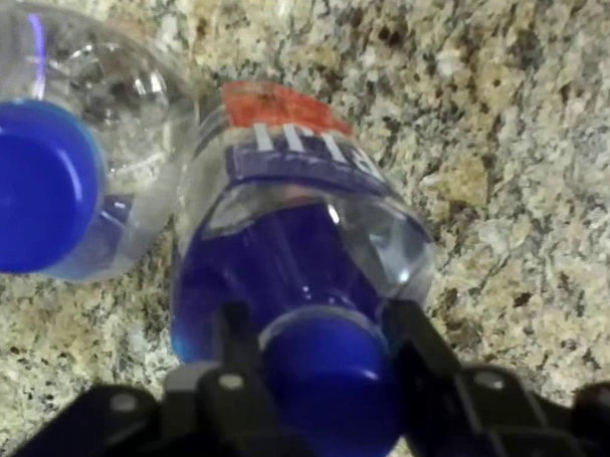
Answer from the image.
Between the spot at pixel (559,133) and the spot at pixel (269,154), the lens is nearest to the spot at pixel (269,154).
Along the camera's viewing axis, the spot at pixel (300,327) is 152 millimeters out.
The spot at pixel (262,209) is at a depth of 182 millimeters.
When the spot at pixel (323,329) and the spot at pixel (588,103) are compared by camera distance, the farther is the spot at pixel (588,103).
